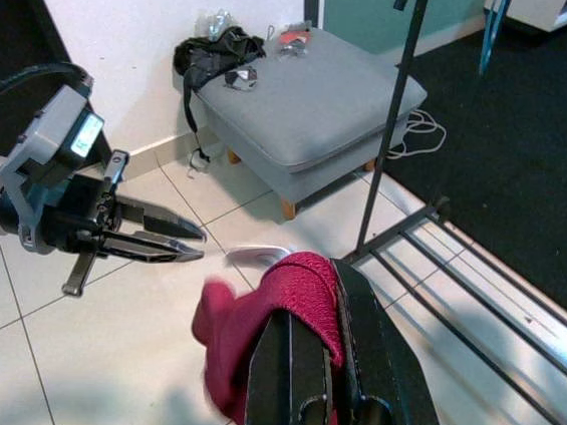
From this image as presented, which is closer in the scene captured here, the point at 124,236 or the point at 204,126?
the point at 124,236

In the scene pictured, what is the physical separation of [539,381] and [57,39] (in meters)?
1.41

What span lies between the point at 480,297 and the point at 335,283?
3.125ft

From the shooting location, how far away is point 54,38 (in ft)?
3.30

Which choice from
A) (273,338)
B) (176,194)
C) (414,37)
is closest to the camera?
(273,338)

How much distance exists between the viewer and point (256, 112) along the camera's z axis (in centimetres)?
102.5

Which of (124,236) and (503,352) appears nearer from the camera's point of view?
(124,236)

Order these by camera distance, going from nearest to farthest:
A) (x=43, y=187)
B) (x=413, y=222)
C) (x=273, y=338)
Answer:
(x=273, y=338)
(x=43, y=187)
(x=413, y=222)

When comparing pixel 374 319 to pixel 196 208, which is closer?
pixel 374 319

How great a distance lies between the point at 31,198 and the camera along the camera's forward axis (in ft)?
0.80

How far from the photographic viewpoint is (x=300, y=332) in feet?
0.24

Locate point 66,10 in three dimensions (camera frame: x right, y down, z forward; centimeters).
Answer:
(-51.9, -48.5, 97.9)

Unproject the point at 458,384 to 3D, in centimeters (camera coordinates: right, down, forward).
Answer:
(40.1, 39.5, 91.1)

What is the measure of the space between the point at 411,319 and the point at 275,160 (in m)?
0.53

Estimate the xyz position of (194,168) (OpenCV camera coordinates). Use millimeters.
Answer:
(-307, -150, 1396)

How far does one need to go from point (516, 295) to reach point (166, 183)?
1.09 m

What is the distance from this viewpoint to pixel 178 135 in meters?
1.38

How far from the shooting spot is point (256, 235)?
1205 mm

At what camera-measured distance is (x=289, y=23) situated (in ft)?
4.40

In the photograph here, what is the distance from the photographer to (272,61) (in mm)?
1175

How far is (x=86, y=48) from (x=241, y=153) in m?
0.48

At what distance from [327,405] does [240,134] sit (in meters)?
1.03

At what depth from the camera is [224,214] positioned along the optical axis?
1.26 meters
